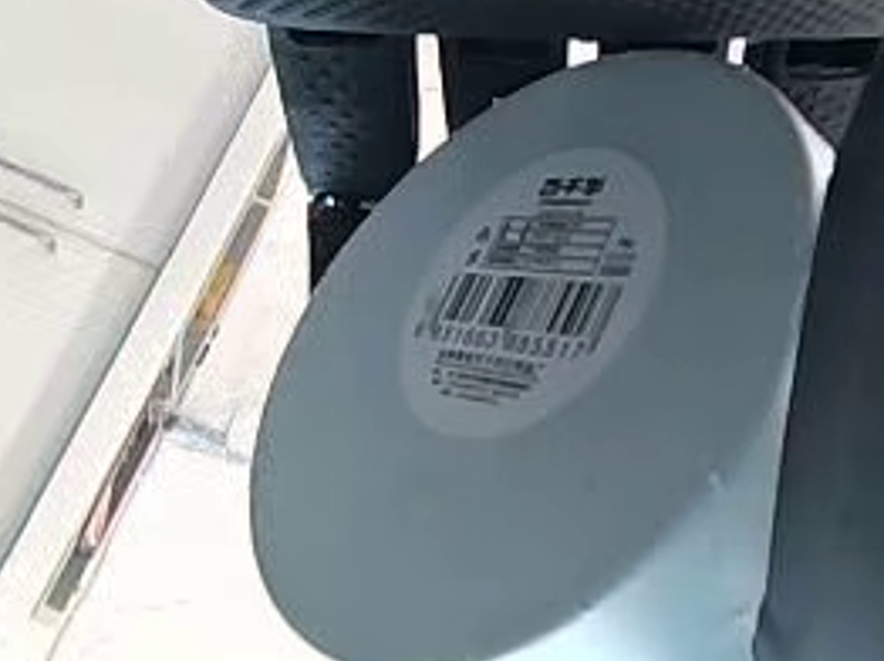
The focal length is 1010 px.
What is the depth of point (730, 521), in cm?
7.8
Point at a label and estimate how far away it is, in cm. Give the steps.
Position in the image: (541, 278)
Opposite edges: (435, 426), (635, 159)
Size in pixels = √((635 - 435)² + (426 - 159)²) = 334 px
True size ≈ 3.4 cm
Depth = focal length · true size / size in pixels = 1010 · 3.4 / 334 = 10.3 cm
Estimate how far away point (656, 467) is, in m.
0.082
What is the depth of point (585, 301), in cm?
9.6
